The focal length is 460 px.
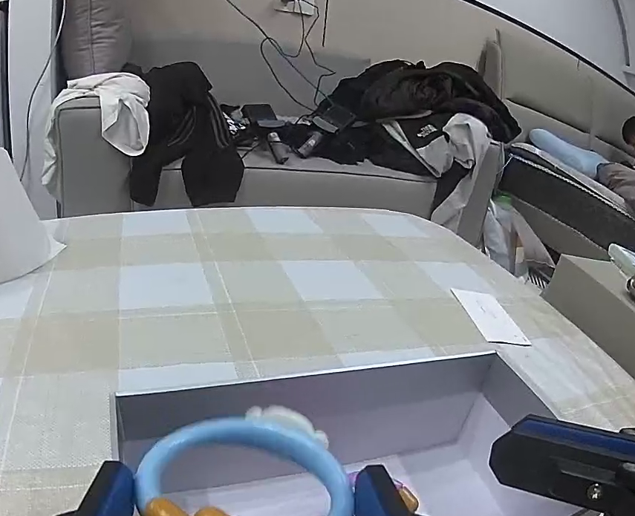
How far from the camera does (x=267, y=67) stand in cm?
163.1

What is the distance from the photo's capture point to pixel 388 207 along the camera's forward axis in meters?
1.374

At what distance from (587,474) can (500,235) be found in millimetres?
1615

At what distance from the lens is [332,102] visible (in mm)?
1514

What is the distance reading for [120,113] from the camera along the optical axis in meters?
0.971

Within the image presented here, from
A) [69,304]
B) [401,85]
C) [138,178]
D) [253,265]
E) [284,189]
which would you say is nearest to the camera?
[69,304]

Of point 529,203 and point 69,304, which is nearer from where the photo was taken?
point 69,304

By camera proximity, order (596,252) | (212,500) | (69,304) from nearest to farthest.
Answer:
(212,500), (69,304), (596,252)

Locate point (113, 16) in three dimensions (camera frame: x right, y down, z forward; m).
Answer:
(-0.563, -0.775, 1.162)

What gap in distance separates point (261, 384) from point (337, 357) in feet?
0.447

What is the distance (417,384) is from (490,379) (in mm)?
45

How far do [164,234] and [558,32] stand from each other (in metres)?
2.699

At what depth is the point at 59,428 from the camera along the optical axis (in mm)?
196

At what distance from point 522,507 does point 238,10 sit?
6.075 feet

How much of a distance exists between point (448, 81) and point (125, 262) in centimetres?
138.1

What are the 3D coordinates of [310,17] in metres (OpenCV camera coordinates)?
(0.013, -1.017, 1.735)

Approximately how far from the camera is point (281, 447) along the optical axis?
119 mm

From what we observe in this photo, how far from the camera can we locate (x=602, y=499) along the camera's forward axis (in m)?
0.099

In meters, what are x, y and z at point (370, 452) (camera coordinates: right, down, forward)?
(0.028, 0.095, 0.212)

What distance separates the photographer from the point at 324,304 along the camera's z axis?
1.192ft

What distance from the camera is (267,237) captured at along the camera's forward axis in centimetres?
47.7

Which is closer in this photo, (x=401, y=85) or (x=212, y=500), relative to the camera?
(x=212, y=500)

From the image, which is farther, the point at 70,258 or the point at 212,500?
the point at 70,258
